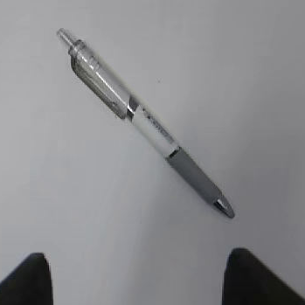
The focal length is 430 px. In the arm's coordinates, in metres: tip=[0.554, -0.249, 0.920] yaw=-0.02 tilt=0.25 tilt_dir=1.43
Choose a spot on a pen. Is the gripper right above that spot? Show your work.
Pen: at (147, 123)
Going straight down, the gripper lands at: (127, 195)
Offset right in the picture ~ 0.011 m
Offset up in the picture ~ 0.043 m
Picture right, in the arm's axes = (cos(yaw), sin(yaw)) = (cos(-0.02), sin(-0.02)) = (1.000, -0.020)
Picture up, in the arm's axes = (-sin(yaw), cos(yaw)) = (0.020, 1.000)
Move = offset right * picture right + offset up * picture up = 0.011 * (1.000, -0.020) + 0.043 * (0.020, 1.000) = (0.012, 0.043) m
Target = tip + move = (0.554, -0.249) + (0.012, 0.043) = (0.566, -0.206) m
Distance to move = sqrt(0.012**2 + 0.043**2) = 0.045 m
Lined up (within 0.02 m)? 0.045 >= 0.02, so no
